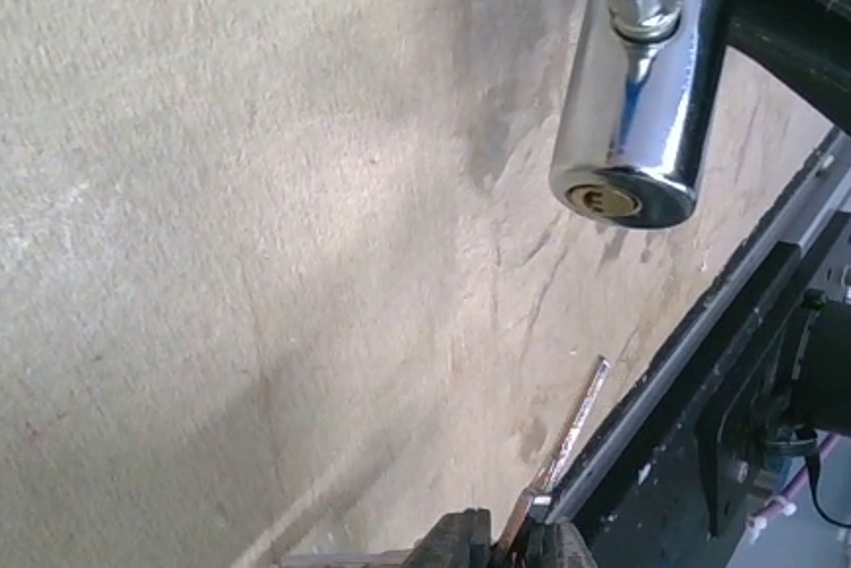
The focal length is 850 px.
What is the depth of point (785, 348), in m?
0.39
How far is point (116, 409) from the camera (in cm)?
11.8
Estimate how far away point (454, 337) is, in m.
0.18
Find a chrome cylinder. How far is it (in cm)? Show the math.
Position in the image: (625, 170)
Opposite edges: (572, 72), (711, 97)
Apparent size = √((711 − 572)² + (97 − 72)²) = 141 px
Physical size ≈ 2.2 cm
Distance from the camera = focal length × physical size / apparent size = 850 × 2.2 / 141 = 13.3 cm
